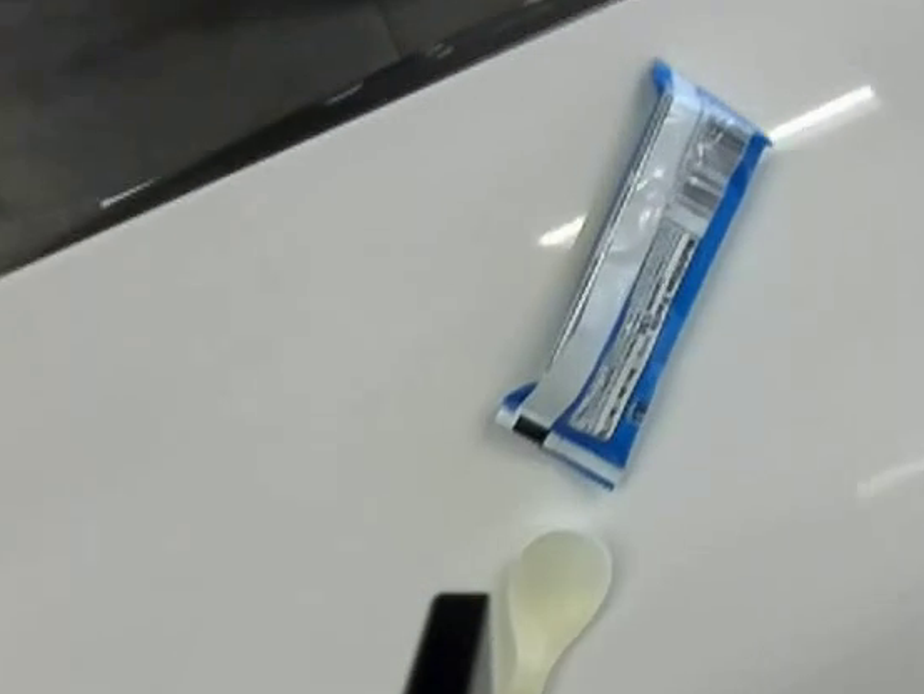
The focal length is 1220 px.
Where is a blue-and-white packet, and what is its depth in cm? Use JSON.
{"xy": [581, 407], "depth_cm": 42.3}
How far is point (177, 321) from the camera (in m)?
0.39
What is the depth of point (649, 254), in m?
0.41
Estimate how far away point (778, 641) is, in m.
0.48
